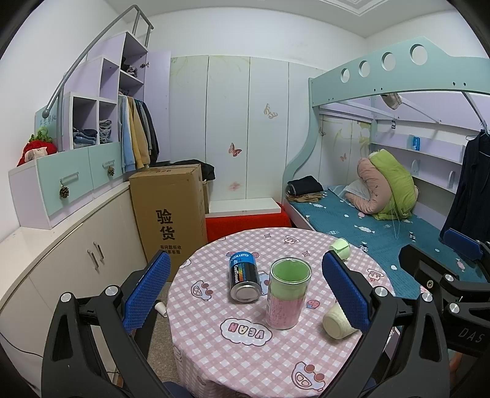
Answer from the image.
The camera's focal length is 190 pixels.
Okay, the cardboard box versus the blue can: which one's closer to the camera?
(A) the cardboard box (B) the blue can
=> B
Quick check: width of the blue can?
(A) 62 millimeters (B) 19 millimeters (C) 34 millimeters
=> A
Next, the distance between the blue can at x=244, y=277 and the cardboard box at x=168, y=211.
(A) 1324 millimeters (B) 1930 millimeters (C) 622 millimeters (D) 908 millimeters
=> D
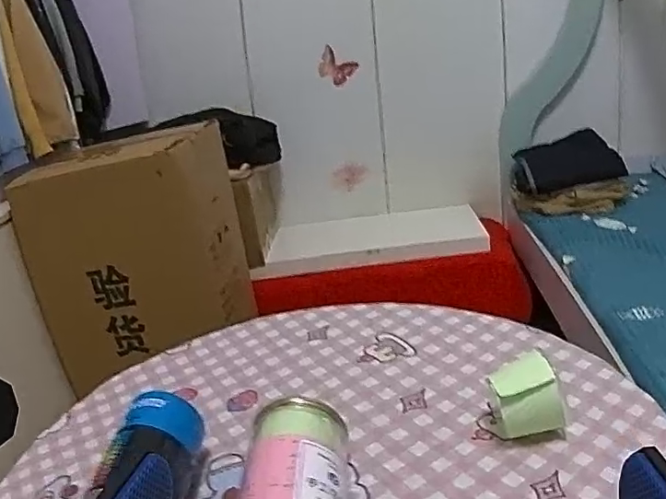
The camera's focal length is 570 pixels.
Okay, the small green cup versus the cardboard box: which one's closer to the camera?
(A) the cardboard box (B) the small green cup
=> B
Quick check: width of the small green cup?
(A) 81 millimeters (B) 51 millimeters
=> B
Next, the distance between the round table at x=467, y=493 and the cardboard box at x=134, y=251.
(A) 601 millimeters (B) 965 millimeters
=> B
